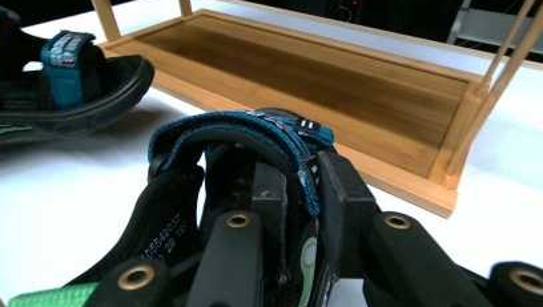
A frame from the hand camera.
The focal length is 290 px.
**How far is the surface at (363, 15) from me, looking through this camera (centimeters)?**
158.2 cm

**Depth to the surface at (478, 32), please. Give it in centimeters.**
159.9 cm

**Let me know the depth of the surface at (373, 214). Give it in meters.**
0.070 m

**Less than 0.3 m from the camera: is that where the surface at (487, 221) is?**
yes

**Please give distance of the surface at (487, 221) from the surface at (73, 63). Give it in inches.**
11.9 in

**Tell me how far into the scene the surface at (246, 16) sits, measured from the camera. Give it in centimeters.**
53.5 cm

